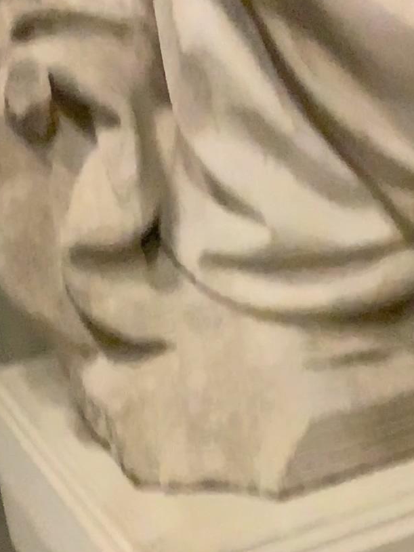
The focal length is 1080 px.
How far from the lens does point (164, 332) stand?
1.97 m

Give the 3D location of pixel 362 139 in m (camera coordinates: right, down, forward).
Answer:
(0.25, -0.22, 1.75)

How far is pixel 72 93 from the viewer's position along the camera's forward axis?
6.82ft

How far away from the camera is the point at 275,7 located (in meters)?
1.74

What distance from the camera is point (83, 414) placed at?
6.81 feet

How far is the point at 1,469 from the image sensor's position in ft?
8.34

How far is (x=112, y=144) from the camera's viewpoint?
6.56 ft

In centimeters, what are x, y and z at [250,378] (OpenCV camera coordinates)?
(8, 18, 190)

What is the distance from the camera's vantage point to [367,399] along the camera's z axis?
1.89 meters

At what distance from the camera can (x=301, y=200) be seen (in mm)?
1877

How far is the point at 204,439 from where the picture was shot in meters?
1.90
